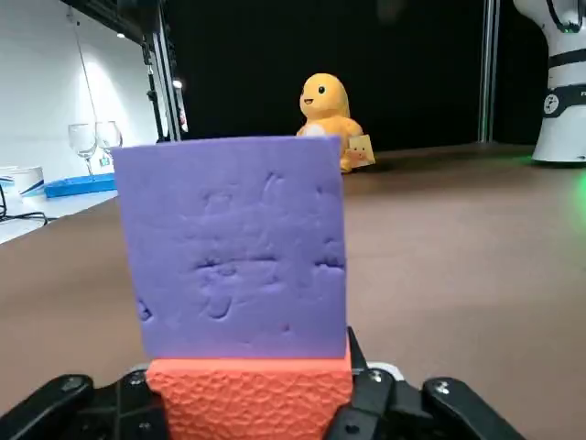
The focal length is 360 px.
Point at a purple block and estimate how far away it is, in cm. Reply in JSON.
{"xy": [233, 222], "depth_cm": 8.8}
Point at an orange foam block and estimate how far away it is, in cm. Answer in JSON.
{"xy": [216, 399], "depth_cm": 9.7}
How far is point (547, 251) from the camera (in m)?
0.31
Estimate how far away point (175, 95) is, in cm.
126.3
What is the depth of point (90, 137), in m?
1.15
